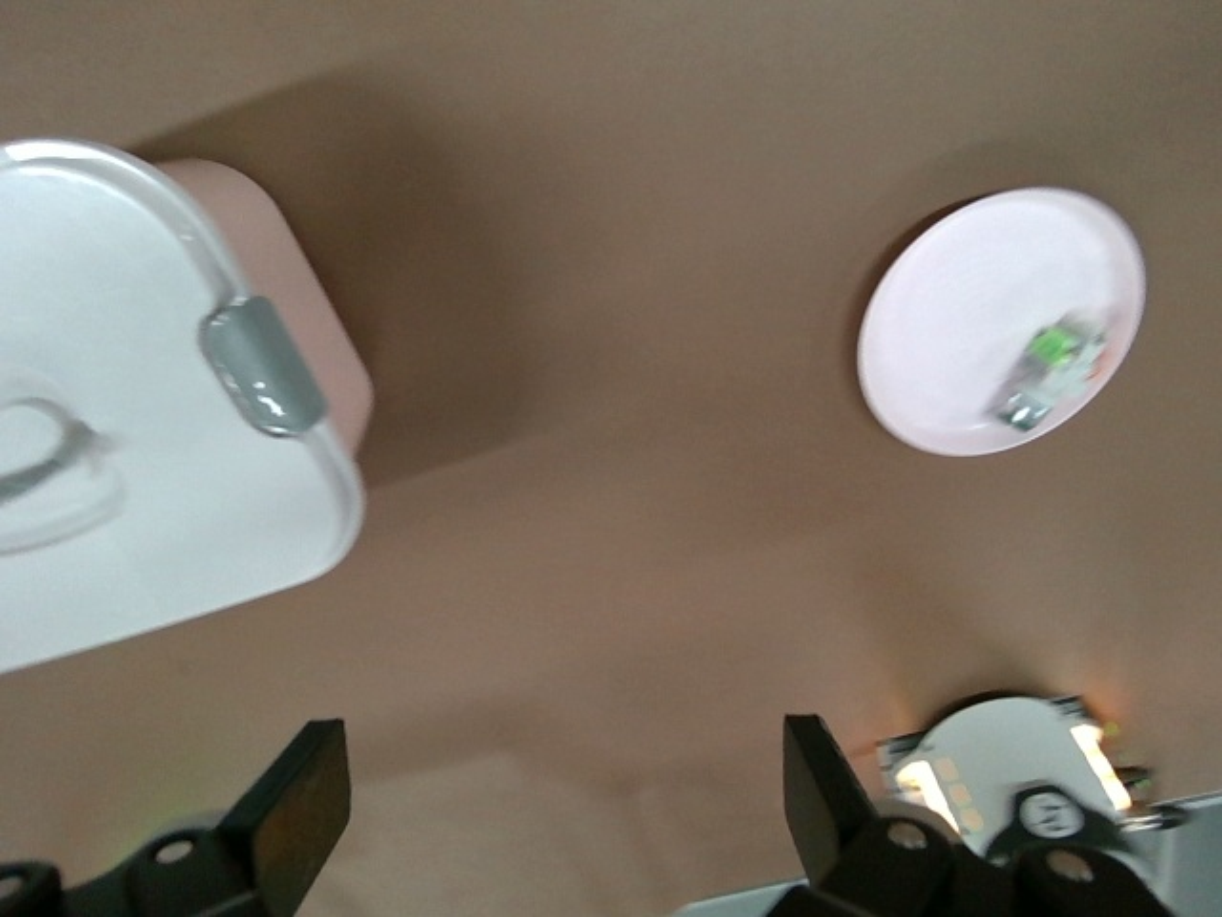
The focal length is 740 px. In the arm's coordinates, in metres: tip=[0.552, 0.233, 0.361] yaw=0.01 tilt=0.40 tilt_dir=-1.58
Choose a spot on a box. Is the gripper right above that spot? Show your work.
Box: pixel (113, 438)
Where the gripper would land: (595, 278)
Offset right in the image: about -0.233 m
Offset up in the image: about -0.032 m
Image right, in the arm's axes = (cos(yaw), sin(yaw)) = (cos(0.01), sin(0.01)) = (1.000, 0.010)
Image up, in the arm's axes = (-sin(yaw), cos(yaw)) = (-0.010, 1.000)
Move = offset right * image right + offset up * image up = -0.233 * (1.000, 0.010) + (-0.032) * (-0.010, 1.000) = (-0.233, -0.034) m
Target = tip + move = (0.552, 0.233) + (-0.233, -0.034) = (0.319, 0.199) m
Distance to move = sqrt((-0.233)^2 + (-0.034)^2) = 0.235 m
Lined up (within 0.02 m)? 0.235 >= 0.02, so no
